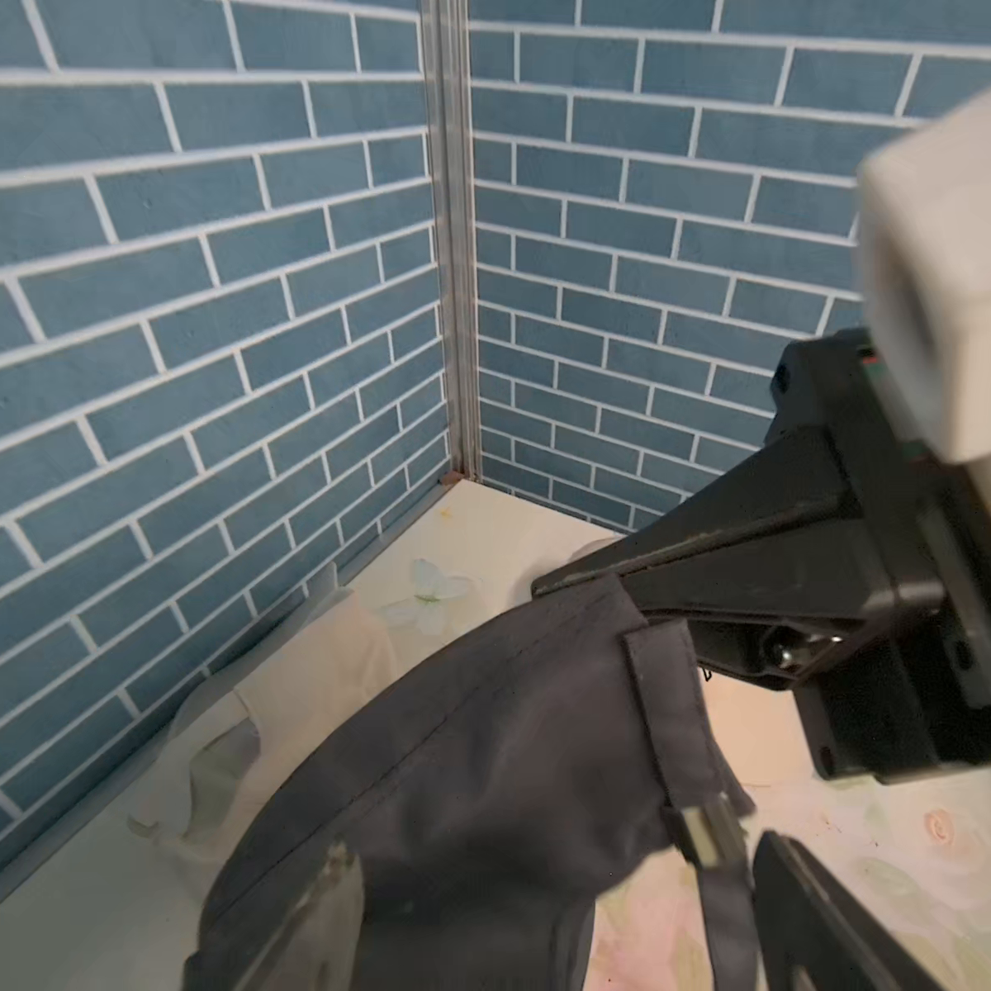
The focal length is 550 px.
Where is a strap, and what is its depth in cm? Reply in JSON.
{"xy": [701, 820], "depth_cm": 11.2}
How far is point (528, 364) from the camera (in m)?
0.710
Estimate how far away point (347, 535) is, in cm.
66.2
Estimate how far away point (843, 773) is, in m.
0.146
